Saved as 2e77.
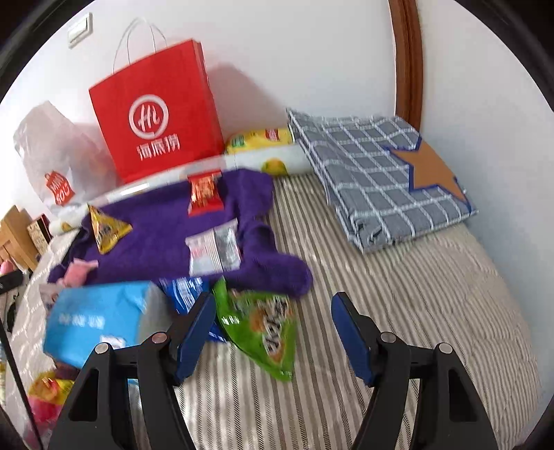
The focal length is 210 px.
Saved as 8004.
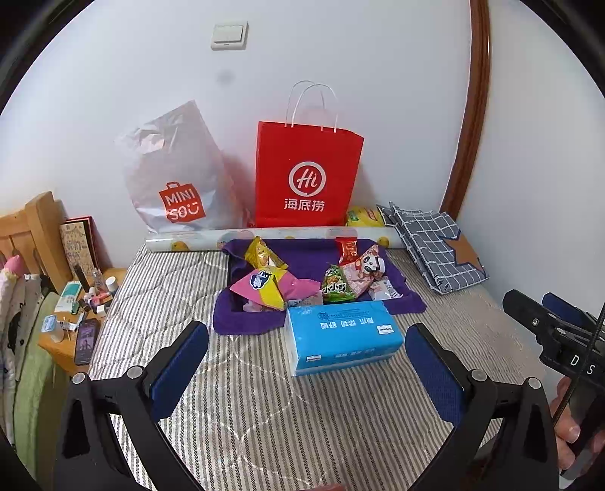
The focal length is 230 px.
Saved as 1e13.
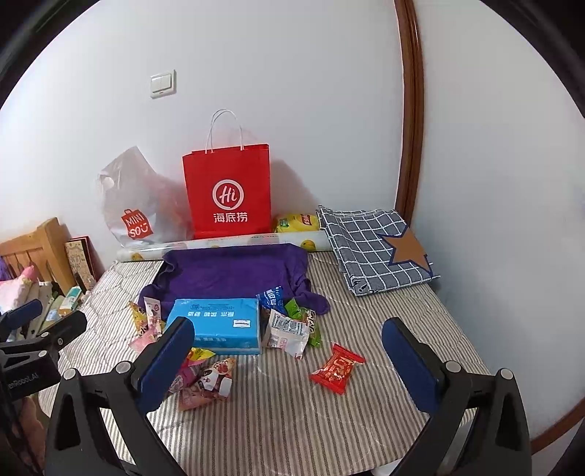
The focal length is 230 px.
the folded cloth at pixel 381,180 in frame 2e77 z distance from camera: 10.6 in
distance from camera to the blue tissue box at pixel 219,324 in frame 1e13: 12.7 in
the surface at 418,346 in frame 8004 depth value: 3.7 in
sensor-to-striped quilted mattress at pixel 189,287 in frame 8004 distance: 15.6 in
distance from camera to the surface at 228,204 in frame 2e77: 11.9 in
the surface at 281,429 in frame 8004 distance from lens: 8.8 in
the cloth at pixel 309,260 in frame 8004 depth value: 19.9 in
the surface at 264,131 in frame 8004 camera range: 16.5 in
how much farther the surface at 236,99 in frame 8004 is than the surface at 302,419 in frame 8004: 8.9 in
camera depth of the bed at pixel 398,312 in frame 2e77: 6.7 in
